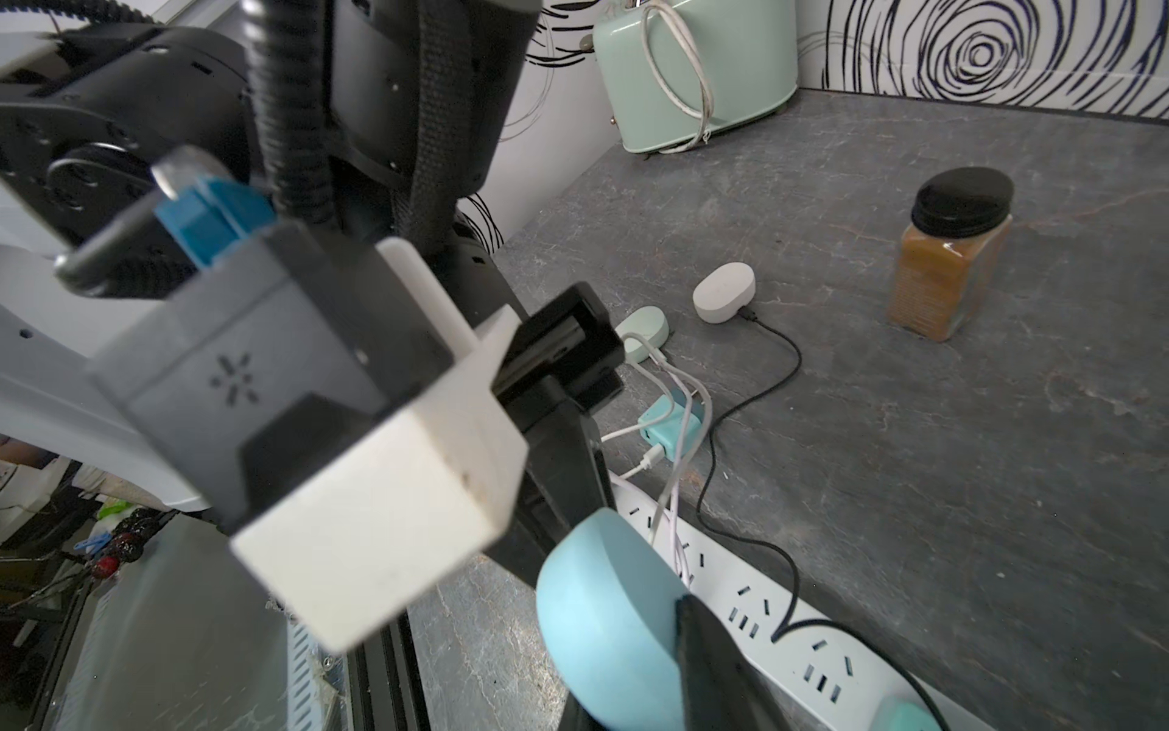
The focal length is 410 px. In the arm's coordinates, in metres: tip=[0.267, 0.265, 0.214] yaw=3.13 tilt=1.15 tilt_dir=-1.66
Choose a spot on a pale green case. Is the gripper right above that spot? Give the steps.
Pale green case: pixel (644, 326)
Spot straight below the gripper: (586, 596)
Offset right in the image ≈ 0.089 m
Offset up in the image ≈ 0.260 m
Image right, in the arm's axes = (cos(yaw), sin(yaw)) = (cos(3.13), sin(3.13)) = (-1.000, 0.012)
Image up, in the arm's axes = (-sin(yaw), cos(yaw)) = (-0.012, -1.000)
Move = offset right · image right + offset up · image up = 0.089 · (-1.000, 0.012) + 0.260 · (-0.012, -1.000) = (-0.092, -0.259) m
Target = tip + move = (0.267, 0.265) + (-0.092, -0.259) = (0.175, 0.006) m
Length of the move = √((-0.092)² + (-0.259)²) = 0.275 m
Lined up (within 0.02 m)? 0.275 ≥ 0.02, so no
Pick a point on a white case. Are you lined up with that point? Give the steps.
White case: pixel (725, 295)
Spot straight below the gripper: (586, 596)
Offset right in the image ≈ 0.176 m
Offset up in the image ≈ 0.300 m
Image right, in the arm's axes = (cos(yaw), sin(yaw)) = (cos(3.13), sin(3.13)) = (-1.000, 0.012)
Image up, in the arm's axes = (-sin(yaw), cos(yaw)) = (-0.012, -1.000)
Move = offset right · image right + offset up · image up = 0.176 · (-1.000, 0.012) + 0.300 · (-0.012, -1.000) = (-0.180, -0.298) m
Target = tip + move = (0.267, 0.265) + (-0.180, -0.298) = (0.087, -0.033) m
Length of the move = √((-0.180)² + (-0.298)²) = 0.348 m
Lined up (within 0.02 m)? 0.348 ≥ 0.02, so no
